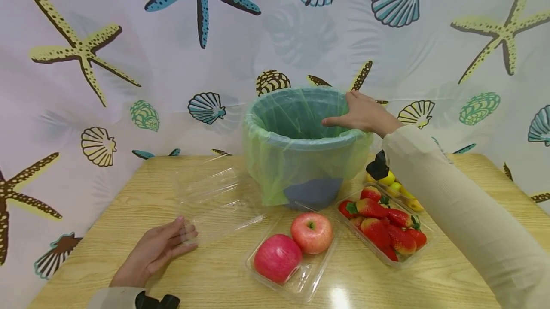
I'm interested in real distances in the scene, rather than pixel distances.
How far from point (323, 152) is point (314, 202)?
19.3 centimetres

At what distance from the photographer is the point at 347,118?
0.363 meters

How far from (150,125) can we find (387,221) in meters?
0.638

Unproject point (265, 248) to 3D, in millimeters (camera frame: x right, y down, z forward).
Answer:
(-41, 172, 373)

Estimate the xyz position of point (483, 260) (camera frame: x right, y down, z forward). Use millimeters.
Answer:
(192, 118, 227)

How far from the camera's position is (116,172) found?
22.85 inches

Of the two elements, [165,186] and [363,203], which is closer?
[363,203]

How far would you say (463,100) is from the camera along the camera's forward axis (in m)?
0.556

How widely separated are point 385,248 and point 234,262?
0.278m

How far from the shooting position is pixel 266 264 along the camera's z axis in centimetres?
35.8

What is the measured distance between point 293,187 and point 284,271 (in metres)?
0.171

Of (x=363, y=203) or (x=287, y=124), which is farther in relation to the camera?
(x=287, y=124)

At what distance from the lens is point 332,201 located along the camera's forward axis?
1.746 ft

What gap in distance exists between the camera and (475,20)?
1.438ft

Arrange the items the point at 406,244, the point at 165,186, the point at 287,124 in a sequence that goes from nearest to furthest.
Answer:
the point at 406,244 → the point at 287,124 → the point at 165,186

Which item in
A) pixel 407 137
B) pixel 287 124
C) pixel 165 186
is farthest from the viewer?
pixel 165 186

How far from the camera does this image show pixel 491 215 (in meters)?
0.227

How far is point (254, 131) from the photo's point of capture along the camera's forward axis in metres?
0.366

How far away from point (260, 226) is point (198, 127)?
1.117 feet

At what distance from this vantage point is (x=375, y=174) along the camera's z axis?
0.353m

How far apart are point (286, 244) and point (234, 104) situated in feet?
1.258

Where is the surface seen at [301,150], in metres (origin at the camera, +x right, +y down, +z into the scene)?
(0.017, -0.004, 0.339)

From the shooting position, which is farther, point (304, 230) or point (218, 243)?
point (218, 243)
